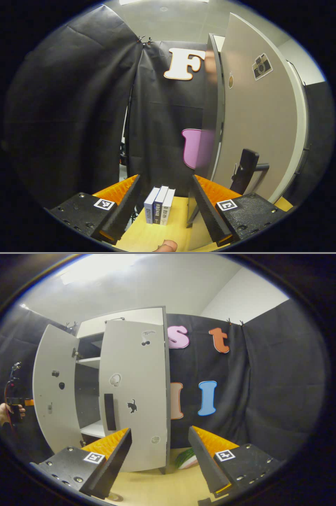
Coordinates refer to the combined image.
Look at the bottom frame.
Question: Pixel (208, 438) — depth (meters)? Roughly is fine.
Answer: 0.11 meters

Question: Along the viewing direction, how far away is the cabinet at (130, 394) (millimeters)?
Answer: 415 millimeters

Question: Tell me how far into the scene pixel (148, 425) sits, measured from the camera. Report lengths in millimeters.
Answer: 413 millimeters

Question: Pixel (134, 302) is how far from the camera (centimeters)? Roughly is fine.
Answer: 153 centimeters

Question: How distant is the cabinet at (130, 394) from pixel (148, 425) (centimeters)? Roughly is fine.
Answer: 16 centimeters

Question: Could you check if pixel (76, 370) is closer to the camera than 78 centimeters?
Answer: yes

